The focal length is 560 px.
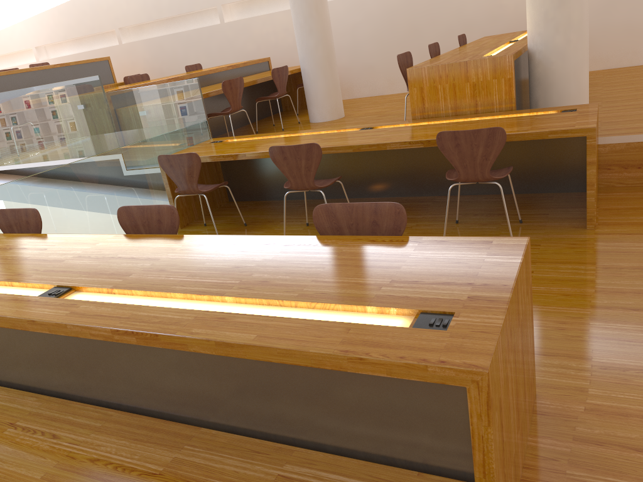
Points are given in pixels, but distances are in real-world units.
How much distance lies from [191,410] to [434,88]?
10.5 ft

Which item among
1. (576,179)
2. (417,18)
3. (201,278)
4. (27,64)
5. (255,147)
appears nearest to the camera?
(201,278)

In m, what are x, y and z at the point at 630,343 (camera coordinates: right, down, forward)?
(1.21, 0.40, 2.18)

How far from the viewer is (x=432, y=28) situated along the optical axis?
24.4 feet

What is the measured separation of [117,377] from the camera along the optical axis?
177cm

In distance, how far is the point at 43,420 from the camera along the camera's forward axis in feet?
6.00

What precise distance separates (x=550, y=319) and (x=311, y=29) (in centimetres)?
475

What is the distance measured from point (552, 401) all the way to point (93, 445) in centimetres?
151

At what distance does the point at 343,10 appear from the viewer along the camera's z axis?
785 cm

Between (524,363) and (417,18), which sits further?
(417,18)

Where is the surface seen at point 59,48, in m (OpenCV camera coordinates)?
(-5.01, -3.70, 10.66)

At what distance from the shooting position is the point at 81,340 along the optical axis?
177cm

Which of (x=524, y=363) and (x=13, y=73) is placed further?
(x=13, y=73)

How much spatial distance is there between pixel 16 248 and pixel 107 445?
56.7 inches

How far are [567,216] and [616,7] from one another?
4353mm

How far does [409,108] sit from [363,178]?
2217mm

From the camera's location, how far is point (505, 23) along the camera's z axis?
7041mm

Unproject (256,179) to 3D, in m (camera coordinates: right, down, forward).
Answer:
(-0.59, -0.56, 5.05)

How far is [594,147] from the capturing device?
3.10 m

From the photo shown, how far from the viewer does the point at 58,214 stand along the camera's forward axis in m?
3.86

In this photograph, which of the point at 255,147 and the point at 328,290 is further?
the point at 255,147

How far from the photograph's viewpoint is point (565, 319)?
2413 millimetres

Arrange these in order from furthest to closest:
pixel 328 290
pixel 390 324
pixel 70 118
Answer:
pixel 70 118, pixel 328 290, pixel 390 324
